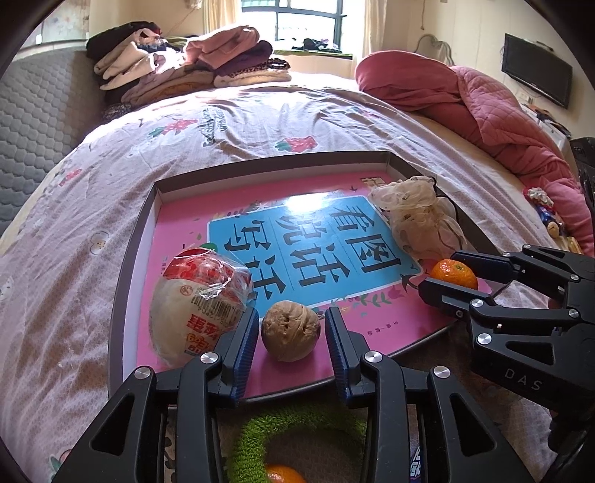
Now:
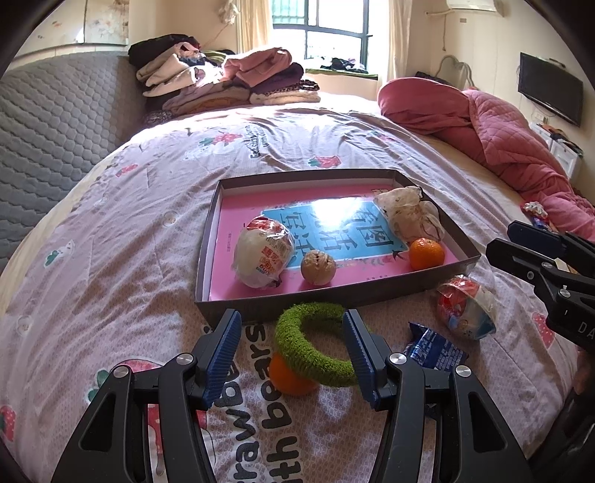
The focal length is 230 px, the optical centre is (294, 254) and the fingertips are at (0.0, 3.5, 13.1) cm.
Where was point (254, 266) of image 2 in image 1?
[181, 347]
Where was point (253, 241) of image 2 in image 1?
[172, 306]
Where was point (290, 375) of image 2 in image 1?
out of view
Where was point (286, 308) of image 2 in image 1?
[240, 427]
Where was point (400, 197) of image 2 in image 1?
[409, 195]
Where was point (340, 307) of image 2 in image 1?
[331, 411]
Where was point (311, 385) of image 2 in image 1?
out of view
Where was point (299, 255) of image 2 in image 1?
[260, 298]
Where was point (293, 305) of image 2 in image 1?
[251, 422]
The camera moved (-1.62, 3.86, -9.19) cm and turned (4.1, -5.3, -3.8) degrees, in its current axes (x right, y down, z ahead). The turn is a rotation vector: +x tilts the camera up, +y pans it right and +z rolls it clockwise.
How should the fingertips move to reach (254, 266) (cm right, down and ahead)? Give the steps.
In image 1: (181, 347)
Lens distortion: too large to triangulate
Depth by eye ≈ 18.6 cm
Right of the camera = (x - centre x) × depth / focal length = (254 - 294) × 18.6 / 230 = -3.2 cm
Down from the camera = (y - centre y) × depth / focal length = (266 - 254) × 18.6 / 230 = 1.0 cm
Offset = (right, down, depth) - fingertips = (-3.2, 1.0, 18.6) - (0.0, 3.5, 13.1) = (-3.2, -2.5, 5.5) cm
Between the fingers? no
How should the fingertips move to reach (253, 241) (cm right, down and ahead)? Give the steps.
In image 1: (172, 306)
Lens distortion: noticeable, but triangulation still works here
Corrected for the turn = (172, 306) rotated by (-4.1, 5.3, 3.8) degrees = (193, 314)
Parallax in y = 314 - 241 = 73 px
Pixels from centre = 314 - 254 = 60 px
Depth = (focal length × move down - pixels from centre × move ahead) / parallax = (230 × 3.86 - 60 × (-9.19)) / 73 = (887.8 - (-551.4)) / 73 = 1439.2 / 73 = 19.7 cm
Right of the camera = (x - centre x) × depth / focal length = (253 - 294) × 19.7 / 230 = -3.5 cm
Down from the camera = (y - centre y) × depth / focal length = (241 - 254) × 19.7 / 230 = -1.1 cm
Offset = (right, down, depth) - fingertips = (-3.5, -1.1, 19.7) - (0.0, 3.5, 13.1) = (-3.5, -4.6, 6.6) cm
Between the fingers? no
